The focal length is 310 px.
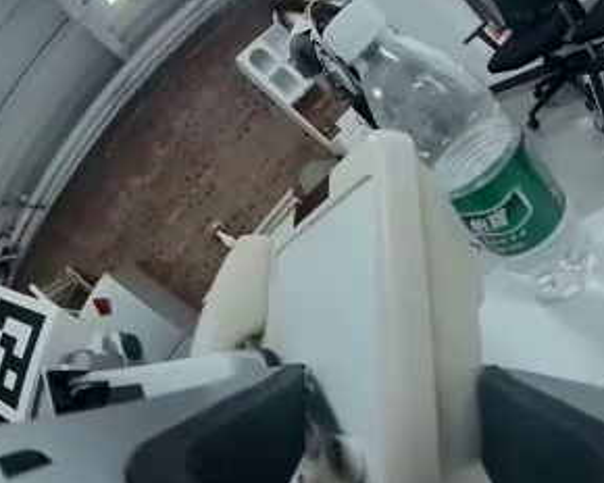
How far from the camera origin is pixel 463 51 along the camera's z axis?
211.6cm

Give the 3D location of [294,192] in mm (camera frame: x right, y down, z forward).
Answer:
(-69, -419, 2726)

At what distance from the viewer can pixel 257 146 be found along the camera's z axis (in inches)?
119.44

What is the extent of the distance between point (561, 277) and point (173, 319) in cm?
291.2

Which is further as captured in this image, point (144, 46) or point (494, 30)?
point (144, 46)

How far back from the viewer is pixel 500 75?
2029 millimetres

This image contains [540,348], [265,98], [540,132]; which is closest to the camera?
[540,348]

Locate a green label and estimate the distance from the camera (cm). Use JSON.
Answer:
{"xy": [484, 192], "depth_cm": 13.6}

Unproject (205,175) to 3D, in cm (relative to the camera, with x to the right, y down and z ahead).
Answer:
(-93.6, -60.7, 302.4)

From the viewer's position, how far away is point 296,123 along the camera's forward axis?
303.4cm

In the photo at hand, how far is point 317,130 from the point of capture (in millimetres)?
2945

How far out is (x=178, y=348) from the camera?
2.650 metres

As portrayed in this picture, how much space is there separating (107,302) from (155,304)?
1.286 feet

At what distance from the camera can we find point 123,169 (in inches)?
115.96

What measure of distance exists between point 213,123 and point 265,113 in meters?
0.509

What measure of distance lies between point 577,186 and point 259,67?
8.777ft

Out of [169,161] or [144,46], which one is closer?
[144,46]

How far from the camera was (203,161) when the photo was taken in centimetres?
300.0

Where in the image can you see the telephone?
[373, 315]
